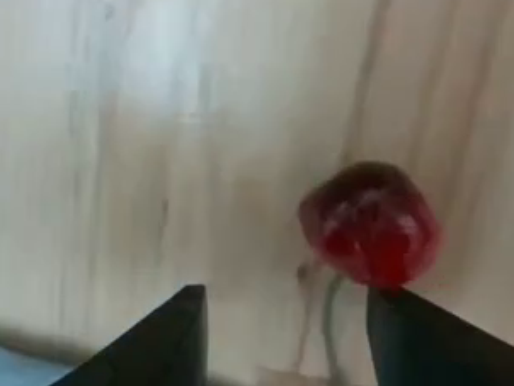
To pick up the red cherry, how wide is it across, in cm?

2.2 cm

